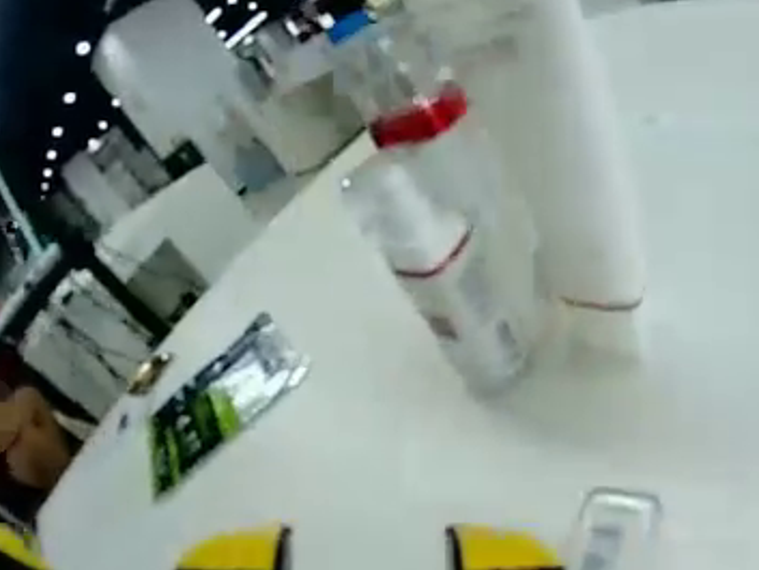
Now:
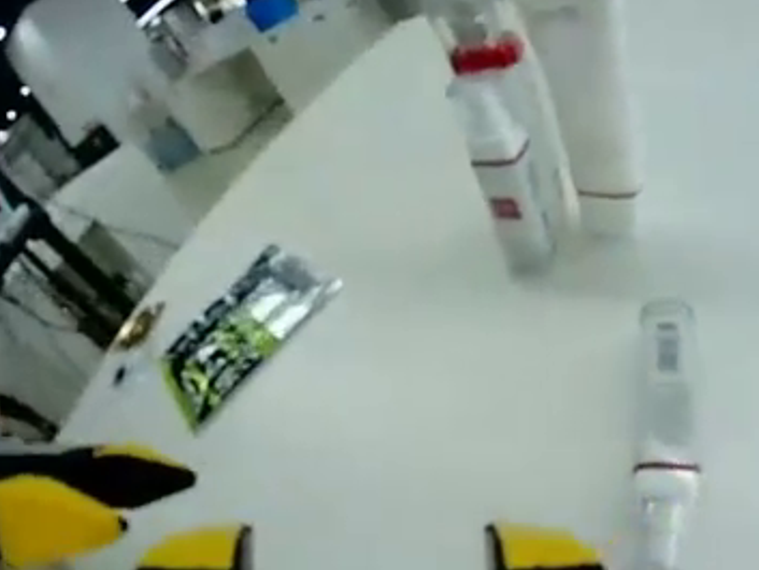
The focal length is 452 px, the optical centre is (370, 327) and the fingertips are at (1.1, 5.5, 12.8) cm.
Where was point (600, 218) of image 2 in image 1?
[588, 326]
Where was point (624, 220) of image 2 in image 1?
[618, 333]
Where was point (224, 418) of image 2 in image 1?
[179, 495]
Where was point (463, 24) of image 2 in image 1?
[380, 79]
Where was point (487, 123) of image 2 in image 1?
[401, 221]
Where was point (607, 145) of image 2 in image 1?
[575, 240]
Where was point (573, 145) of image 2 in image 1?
[540, 235]
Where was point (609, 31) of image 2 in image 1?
[571, 76]
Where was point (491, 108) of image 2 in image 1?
[403, 200]
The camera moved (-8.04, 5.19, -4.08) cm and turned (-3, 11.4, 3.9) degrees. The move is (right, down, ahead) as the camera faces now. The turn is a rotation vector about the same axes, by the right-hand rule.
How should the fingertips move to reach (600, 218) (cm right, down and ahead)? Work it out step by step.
Same point in image 1: (588, 326)
Lens distortion: too large to triangulate
Depth by eye: about 24.1 cm
Right of the camera: about 13.9 cm
Down from the camera: about -6.6 cm
From the fingertips = (right, down, depth) - fingertips = (13.9, -6.6, 24.1) - (1.1, 5.5, 12.8) = (12.8, -12.1, 11.3) cm
Between the fingers? no
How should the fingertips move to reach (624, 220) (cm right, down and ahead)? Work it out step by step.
Same point in image 1: (618, 333)
Lens distortion: too large to triangulate
Depth by eye: about 23.3 cm
Right of the camera: about 15.1 cm
Down from the camera: about -6.4 cm
From the fingertips = (right, down, depth) - fingertips = (15.1, -6.4, 23.3) - (1.1, 5.5, 12.8) = (14.0, -11.9, 10.5) cm
Between the fingers? no
